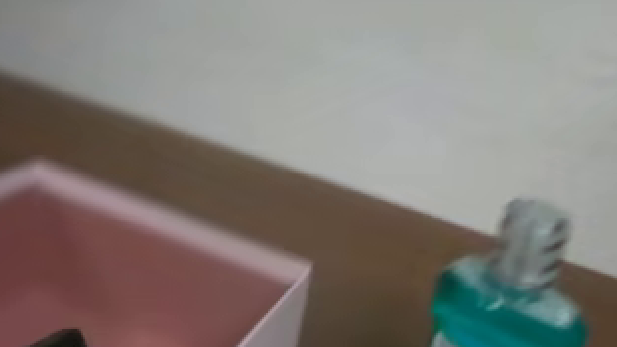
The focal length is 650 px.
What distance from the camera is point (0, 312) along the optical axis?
43.9 centimetres

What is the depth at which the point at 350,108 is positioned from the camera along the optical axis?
665 mm

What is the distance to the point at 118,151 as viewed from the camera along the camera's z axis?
2.238 ft

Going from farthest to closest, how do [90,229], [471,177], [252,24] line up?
[252,24] > [471,177] > [90,229]

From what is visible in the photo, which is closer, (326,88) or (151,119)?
(326,88)

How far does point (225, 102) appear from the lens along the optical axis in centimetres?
72.4

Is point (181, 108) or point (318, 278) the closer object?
point (318, 278)

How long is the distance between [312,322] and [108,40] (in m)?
0.446

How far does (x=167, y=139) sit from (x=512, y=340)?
1.687 ft

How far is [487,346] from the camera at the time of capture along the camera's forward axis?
0.992 ft

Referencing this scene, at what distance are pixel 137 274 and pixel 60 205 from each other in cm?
6.5

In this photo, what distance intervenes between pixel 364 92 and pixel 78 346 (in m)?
0.571

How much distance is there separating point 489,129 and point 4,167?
1.456 feet

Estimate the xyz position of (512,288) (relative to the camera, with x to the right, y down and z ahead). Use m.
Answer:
(0.094, 0.053, 0.290)

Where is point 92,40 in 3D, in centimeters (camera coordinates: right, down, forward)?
(-24.3, -15.3, 76.9)

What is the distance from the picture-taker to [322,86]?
0.669 metres

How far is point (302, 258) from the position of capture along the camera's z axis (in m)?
0.553

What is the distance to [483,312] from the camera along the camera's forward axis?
30.0 cm

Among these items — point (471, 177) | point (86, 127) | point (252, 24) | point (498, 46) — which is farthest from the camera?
point (86, 127)

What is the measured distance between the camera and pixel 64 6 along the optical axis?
768mm

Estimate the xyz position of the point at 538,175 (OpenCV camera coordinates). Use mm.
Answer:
(225, 3, 606)

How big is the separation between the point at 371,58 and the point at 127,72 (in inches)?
11.59

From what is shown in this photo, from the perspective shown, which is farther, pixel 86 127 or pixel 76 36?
pixel 76 36
